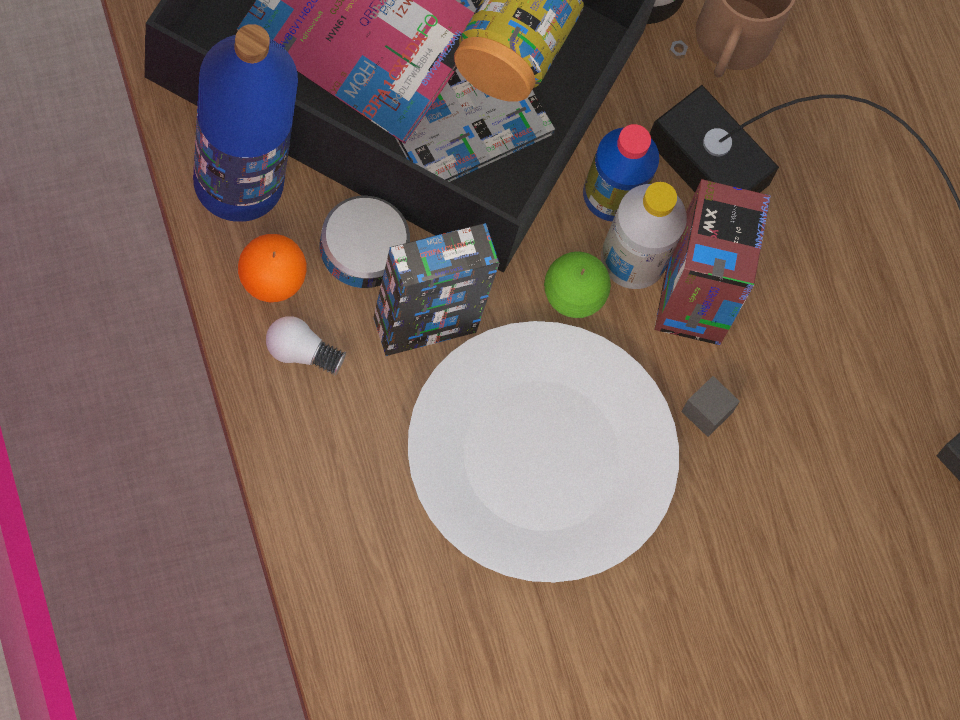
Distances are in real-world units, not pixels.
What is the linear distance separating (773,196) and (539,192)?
0.280 meters

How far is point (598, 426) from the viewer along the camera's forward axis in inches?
110.76

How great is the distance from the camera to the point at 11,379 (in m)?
3.398

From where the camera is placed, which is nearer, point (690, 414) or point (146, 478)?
point (690, 414)

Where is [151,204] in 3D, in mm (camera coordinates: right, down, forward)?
(-388, -184, 3490)

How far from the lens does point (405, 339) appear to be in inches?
109.69

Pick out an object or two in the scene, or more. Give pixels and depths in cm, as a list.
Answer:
- box [435, 289]: 267.7 cm
- block [710, 406]: 279.9 cm

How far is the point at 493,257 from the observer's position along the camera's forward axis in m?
2.664

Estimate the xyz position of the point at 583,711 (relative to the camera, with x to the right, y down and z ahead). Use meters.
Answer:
(0.095, 0.324, 2.723)

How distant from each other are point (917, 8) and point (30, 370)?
1.105m

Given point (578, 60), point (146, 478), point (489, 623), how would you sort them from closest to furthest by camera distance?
point (489, 623)
point (578, 60)
point (146, 478)

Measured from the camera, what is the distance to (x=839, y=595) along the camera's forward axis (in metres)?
2.789

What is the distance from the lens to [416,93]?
2.847 meters

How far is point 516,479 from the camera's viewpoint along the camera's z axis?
278.6 centimetres

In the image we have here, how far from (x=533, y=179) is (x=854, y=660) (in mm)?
560

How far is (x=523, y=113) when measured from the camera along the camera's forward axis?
2900 millimetres

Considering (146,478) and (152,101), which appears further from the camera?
(146,478)

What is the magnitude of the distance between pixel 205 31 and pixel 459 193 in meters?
0.339
